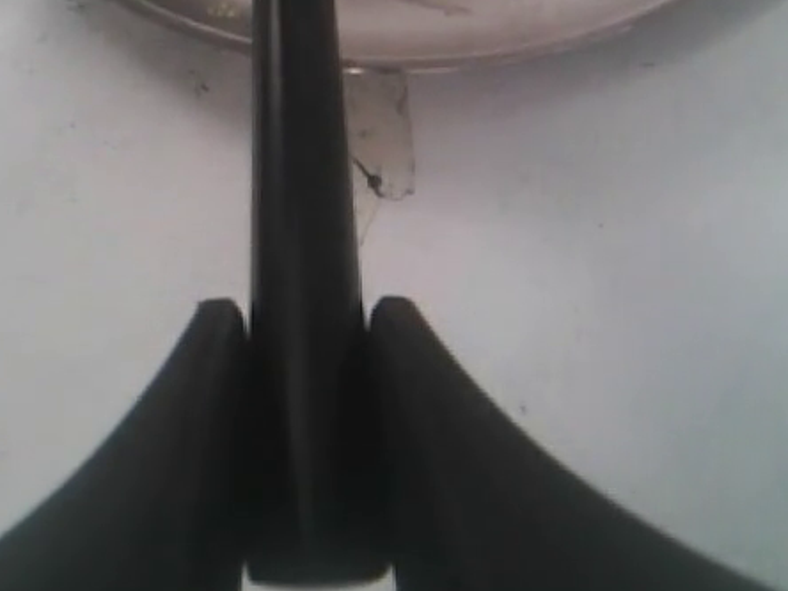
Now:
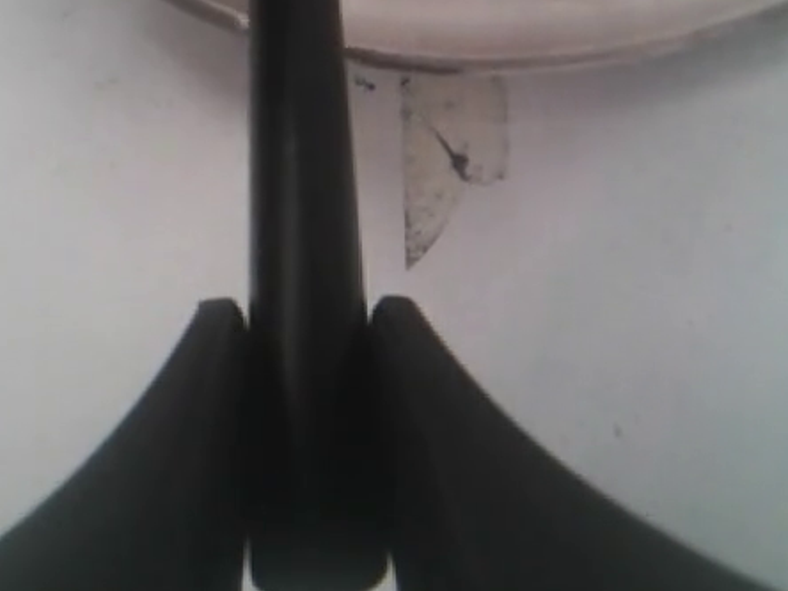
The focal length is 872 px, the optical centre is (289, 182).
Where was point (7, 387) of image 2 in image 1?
out of view
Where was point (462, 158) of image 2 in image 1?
[376, 178]
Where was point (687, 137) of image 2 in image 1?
[561, 153]
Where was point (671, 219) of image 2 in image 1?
[554, 221]
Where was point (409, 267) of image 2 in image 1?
hidden
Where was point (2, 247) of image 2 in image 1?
out of view
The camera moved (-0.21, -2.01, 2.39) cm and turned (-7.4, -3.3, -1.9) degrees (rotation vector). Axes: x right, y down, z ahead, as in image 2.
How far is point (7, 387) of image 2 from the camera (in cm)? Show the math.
Match in image 1: out of view, so can't triangulate
Estimated depth ≈ 17.9 cm
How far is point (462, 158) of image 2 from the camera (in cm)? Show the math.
Match in image 1: (376, 178)
Lens distortion: small
Without the rotation = (376, 178) rotated by (7.4, 3.3, 1.9) degrees = (430, 68)
Shift in y = 68 − 158 = -90 px
Pixels from centre = 68 − 182 = -114 px
Depth = (focal length × move down − pixels from centre × move ahead) / shift = (872 × (-2.01) − (-114) × 2.39) / (-90) = (-1752.72 − (-272.46)) / (-90) = -1480.26 / (-90) = 16.4 cm
